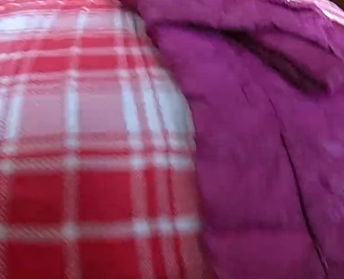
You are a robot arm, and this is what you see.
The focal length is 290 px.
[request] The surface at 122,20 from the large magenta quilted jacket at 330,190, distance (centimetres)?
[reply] 25.9 centimetres
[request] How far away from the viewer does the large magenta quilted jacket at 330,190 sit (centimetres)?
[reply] 15.8 centimetres
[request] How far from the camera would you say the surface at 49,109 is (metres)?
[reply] 0.174 metres
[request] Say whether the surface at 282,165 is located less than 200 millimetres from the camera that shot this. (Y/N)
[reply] Y
